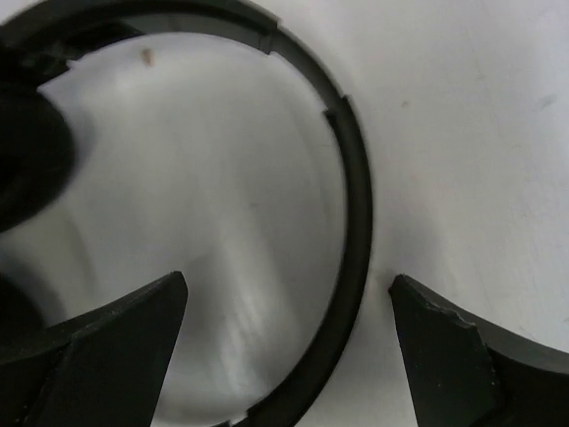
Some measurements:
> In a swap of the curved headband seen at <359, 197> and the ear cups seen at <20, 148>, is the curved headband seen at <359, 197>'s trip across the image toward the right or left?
left
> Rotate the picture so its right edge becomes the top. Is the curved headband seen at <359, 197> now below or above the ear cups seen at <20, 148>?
above
